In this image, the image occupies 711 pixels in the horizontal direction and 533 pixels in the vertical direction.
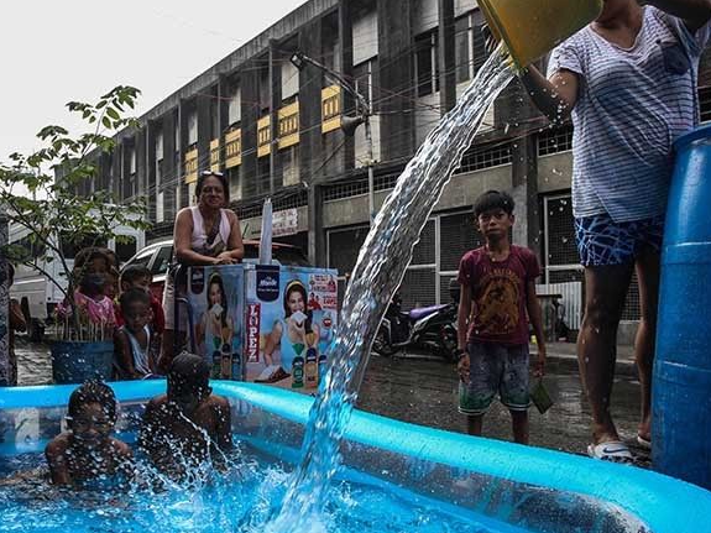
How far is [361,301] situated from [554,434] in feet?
6.20

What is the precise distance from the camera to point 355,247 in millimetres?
16719

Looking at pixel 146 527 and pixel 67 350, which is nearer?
pixel 146 527

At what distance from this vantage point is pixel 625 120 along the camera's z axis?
247cm

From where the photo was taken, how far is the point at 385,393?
5.87 metres

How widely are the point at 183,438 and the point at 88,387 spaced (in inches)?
19.4

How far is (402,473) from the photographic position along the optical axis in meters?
2.55

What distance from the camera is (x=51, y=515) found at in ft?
8.51

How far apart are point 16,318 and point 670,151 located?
4767mm

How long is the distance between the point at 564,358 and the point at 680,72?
6996 millimetres

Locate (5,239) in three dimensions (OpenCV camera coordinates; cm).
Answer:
(-224, -17, 437)

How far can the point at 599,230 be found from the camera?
2538 millimetres

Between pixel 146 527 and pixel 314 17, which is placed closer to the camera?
pixel 146 527

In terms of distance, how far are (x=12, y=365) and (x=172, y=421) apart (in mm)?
2137

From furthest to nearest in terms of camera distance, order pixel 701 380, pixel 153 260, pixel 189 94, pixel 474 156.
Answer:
pixel 189 94
pixel 474 156
pixel 153 260
pixel 701 380

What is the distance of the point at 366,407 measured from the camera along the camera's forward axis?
4982 mm

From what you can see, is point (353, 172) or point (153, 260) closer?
point (153, 260)

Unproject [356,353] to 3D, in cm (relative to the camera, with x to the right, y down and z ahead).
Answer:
(1, 33, 261)

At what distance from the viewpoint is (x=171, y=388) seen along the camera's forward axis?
124 inches

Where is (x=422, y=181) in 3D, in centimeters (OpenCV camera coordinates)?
(25, -33, 256)

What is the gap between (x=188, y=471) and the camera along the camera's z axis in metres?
2.99

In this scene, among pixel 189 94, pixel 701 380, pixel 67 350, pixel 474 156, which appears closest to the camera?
pixel 701 380

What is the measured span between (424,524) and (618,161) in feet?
4.86
